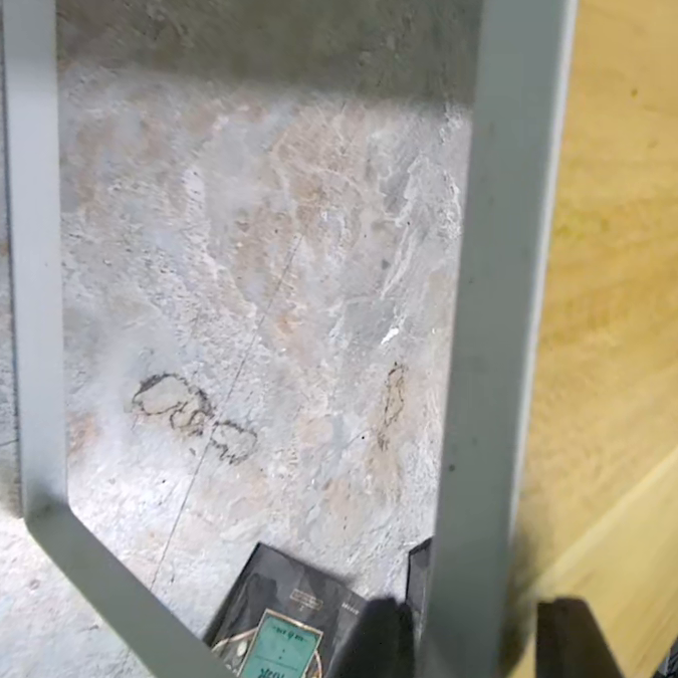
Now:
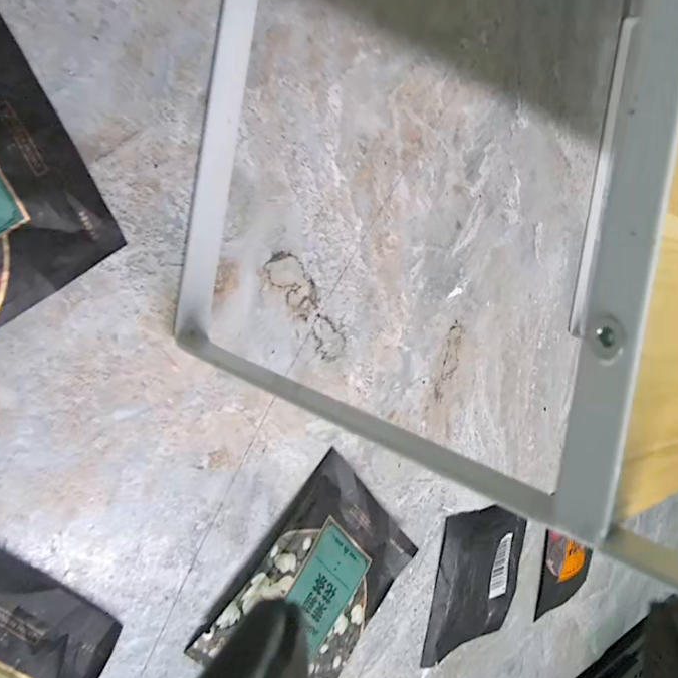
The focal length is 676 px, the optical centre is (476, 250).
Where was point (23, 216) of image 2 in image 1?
out of view
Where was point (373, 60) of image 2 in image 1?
[239, 120]
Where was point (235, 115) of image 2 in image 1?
[53, 250]
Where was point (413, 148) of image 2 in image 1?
[312, 201]
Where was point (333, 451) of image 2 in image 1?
[261, 546]
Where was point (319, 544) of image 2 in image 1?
[257, 642]
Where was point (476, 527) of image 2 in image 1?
hidden
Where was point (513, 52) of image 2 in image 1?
[433, 48]
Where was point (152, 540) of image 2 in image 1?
out of view
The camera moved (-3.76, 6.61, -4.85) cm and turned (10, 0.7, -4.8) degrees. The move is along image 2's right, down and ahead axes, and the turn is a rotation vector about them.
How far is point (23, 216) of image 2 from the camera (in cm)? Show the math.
Match in image 1: out of view, so can't triangulate
Depth by eye ≈ 18.4 cm
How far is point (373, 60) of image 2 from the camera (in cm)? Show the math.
Match in image 1: (239, 120)
Lens distortion: small, but non-square pixels can throw off triangulation
Depth by eye ≈ 27.9 cm
